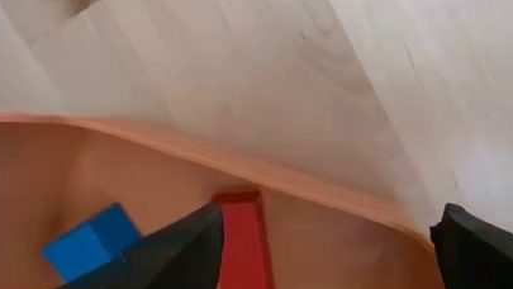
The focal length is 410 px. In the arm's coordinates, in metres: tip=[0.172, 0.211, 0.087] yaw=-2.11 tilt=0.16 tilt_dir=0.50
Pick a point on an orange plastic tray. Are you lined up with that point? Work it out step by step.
Orange plastic tray: at (14, 165)
Spot straight below the gripper: (344, 133)
Error right in the picture ≈ -0.135 m
Error up in the picture ≈ -0.005 m
Picture right, in the arm's axes = (cos(yaw), sin(yaw)) = (cos(-2.11), sin(-2.11)) = (-0.513, -0.858)
Picture up, in the arm's axes = (-sin(yaw), cos(yaw)) = (0.858, -0.513)
Move = error right × picture right + error up × picture up = -0.135 × (-0.513, -0.858) + (-0.005) × (0.858, -0.513) = (0.065, 0.118) m
New position = tip + move = (0.172, 0.211) + (0.065, 0.118) = (0.237, 0.329) m
Length of the move = √(0.065² + 0.118²) = 0.135 m
Lined up (within 0.02 m)? 0.135 ≥ 0.02, so no
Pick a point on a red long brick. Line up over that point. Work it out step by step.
Red long brick: at (243, 263)
Spot straight below the gripper: (344, 133)
Error right in the picture ≈ -0.048 m
Error up in the picture ≈ -0.062 m
Picture right, in the arm's axes = (cos(yaw), sin(yaw)) = (cos(-2.11), sin(-2.11)) = (-0.513, -0.858)
Picture up, in the arm's axes = (-sin(yaw), cos(yaw)) = (0.858, -0.513)
Move = error right × picture right + error up × picture up = -0.048 × (-0.513, -0.858) + (-0.062) × (0.858, -0.513) = (-0.029, 0.073) m
New position = tip + move = (0.172, 0.211) + (-0.029, 0.073) = (0.143, 0.284) m
Length of the move = √((-0.029)² + 0.073²) = 0.079 m
Lined up before the move (within 0.02 m)? 0.079 ≥ 0.02, so no
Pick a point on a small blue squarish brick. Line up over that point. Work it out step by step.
Small blue squarish brick: at (90, 244)
Spot straight below the gripper: (344, 133)
Error right in the picture ≈ -0.115 m
Error up in the picture ≈ -0.047 m
Picture right, in the arm's axes = (cos(yaw), sin(yaw)) = (cos(-2.11), sin(-2.11)) = (-0.513, -0.858)
Picture up, in the arm's axes = (-sin(yaw), cos(yaw)) = (0.858, -0.513)
Move = error right × picture right + error up × picture up = -0.115 × (-0.513, -0.858) + (-0.047) × (0.858, -0.513) = (0.019, 0.123) m
New position = tip + move = (0.172, 0.211) + (0.019, 0.123) = (0.191, 0.334) m
Length of the move = √(0.019² + 0.123²) = 0.124 m
Lined up before the move (within 0.02 m)? 0.124 ≥ 0.02, so no
